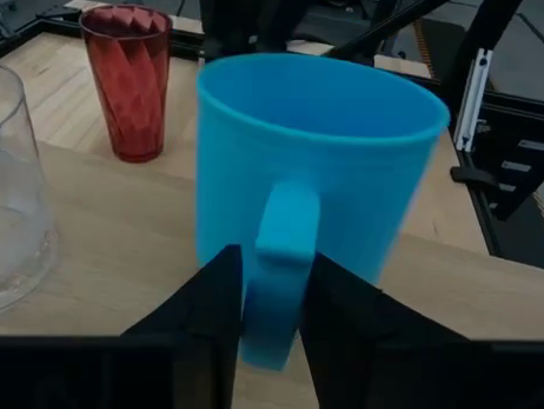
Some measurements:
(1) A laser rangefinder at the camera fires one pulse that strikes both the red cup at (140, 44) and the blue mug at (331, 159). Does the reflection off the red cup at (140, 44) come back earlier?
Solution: No.
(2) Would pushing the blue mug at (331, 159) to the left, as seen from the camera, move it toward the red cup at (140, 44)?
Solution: Yes.
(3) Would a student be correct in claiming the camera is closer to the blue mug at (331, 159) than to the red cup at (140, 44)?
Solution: Yes.
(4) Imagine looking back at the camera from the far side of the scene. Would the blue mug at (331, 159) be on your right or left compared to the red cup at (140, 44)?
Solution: Left.
